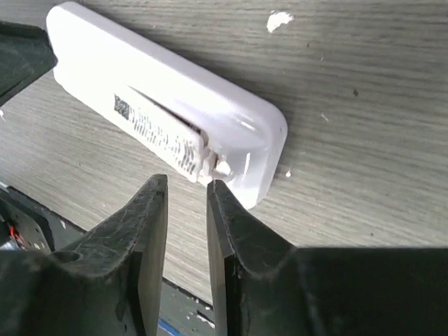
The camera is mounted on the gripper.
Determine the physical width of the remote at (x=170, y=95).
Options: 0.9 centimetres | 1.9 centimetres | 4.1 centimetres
4.1 centimetres
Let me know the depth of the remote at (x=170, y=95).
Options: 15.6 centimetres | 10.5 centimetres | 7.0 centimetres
15.6 centimetres
